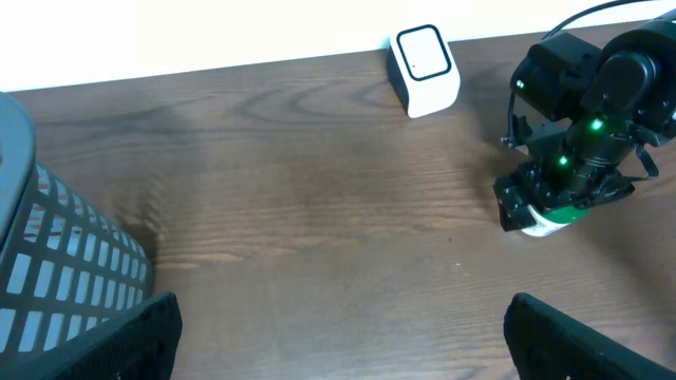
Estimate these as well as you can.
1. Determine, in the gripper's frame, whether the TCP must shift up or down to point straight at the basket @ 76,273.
down
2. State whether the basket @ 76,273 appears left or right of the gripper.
left
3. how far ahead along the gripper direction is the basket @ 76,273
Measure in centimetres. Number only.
15.6
